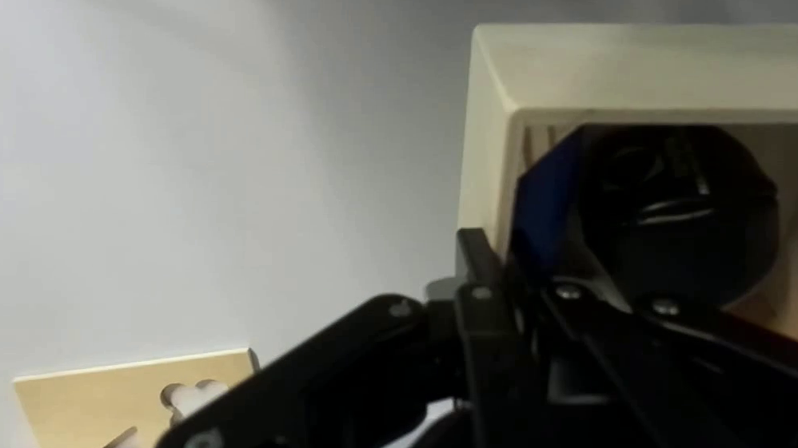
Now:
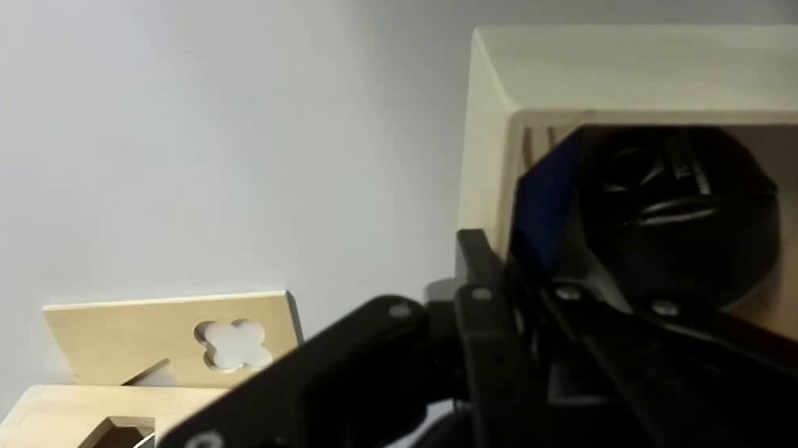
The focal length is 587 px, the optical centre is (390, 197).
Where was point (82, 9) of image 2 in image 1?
[63, 92]
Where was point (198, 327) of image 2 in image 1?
[165, 391]
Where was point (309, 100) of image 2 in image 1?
[262, 162]
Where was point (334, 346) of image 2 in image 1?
on the gripper
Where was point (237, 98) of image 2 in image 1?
[198, 164]
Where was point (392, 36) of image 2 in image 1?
[331, 102]
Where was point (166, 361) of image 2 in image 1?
[133, 429]
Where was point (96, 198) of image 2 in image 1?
[69, 264]
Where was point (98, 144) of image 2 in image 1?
[73, 212]
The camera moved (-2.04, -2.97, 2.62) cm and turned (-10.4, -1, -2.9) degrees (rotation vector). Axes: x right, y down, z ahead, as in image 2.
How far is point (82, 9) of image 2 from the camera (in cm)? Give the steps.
Same point in image 1: (63, 92)
Lens distortion: small
Without the rotation = (63, 92) rotated by (10.4, 1, 2.9) degrees = (68, -39)
Shift in y = -39 - 9 = -48 px
Pixels from centre = -39 - 197 = -236 px
Depth = (focal length × move down - pixels from centre × move ahead) / shift = (587 × (-2.97) - (-236) × 2.62) / (-48) = (-1743.39 - (-618.32)) / (-48) = -1125.07 / (-48) = 23.4 cm
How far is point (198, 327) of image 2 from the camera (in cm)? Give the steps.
Same point in image 1: (165, 391)
Lens distortion: small
Without the rotation = (165, 391) rotated by (10.4, 1, 2.9) degrees = (179, 267)
Shift in y = 267 - 327 = -60 px
Pixels from centre = 267 - 197 = 70 px
Depth = (focal length × move down - pixels from centre × move ahead) / shift = (587 × (-2.97) - 70 × 2.62) / (-60) = (-1743.39 - 183.4) / (-60) = -1926.79 / (-60) = 32.1 cm
